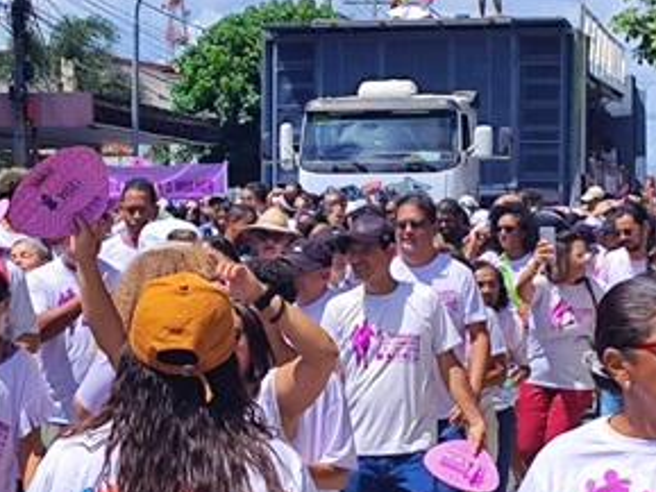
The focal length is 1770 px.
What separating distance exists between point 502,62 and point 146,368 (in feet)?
57.7

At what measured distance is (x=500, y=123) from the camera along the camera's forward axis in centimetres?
2087

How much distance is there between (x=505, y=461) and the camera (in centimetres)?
922

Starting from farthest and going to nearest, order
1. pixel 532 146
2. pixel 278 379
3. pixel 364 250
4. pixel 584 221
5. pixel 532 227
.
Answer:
pixel 532 146 > pixel 584 221 > pixel 532 227 > pixel 364 250 > pixel 278 379

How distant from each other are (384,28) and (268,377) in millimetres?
15989

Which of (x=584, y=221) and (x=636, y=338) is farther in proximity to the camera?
(x=584, y=221)

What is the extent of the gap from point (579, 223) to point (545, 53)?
916cm

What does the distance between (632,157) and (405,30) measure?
12.3 m

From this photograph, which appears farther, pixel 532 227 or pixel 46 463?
pixel 532 227

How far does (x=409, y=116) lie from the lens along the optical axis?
2007 centimetres

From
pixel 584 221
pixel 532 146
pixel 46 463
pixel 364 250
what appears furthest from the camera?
pixel 532 146

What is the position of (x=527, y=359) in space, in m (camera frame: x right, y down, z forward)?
(1.07, 0.61, 9.53)

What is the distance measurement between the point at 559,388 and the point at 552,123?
11582 mm

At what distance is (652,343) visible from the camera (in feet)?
12.1

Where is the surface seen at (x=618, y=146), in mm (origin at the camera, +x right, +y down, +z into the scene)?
(5121, -1758, 31589)

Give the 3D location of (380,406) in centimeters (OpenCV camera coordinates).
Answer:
(22, 67, 731)

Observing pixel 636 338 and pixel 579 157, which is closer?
pixel 636 338

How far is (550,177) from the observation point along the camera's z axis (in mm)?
20914

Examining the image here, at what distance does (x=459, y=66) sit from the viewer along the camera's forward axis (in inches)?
826

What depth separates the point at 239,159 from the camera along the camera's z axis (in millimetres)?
55504

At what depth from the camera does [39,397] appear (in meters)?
5.73

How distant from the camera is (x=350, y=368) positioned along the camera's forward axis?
740 centimetres

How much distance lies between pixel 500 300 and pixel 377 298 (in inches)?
77.7
